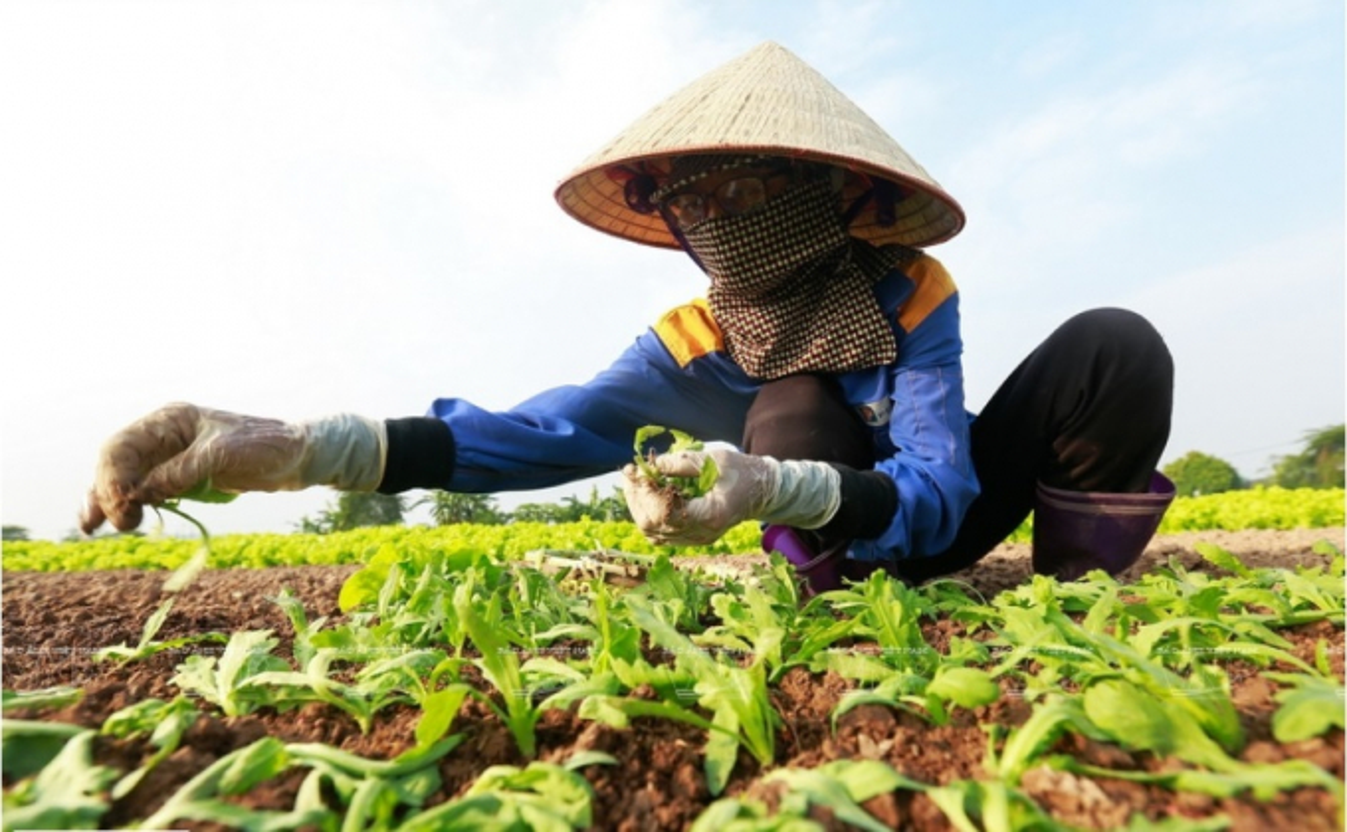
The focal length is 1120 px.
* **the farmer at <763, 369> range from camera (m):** 1.302
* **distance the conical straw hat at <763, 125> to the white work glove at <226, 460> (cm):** 59.5
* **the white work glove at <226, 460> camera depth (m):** 0.923
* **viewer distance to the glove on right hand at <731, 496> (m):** 0.933
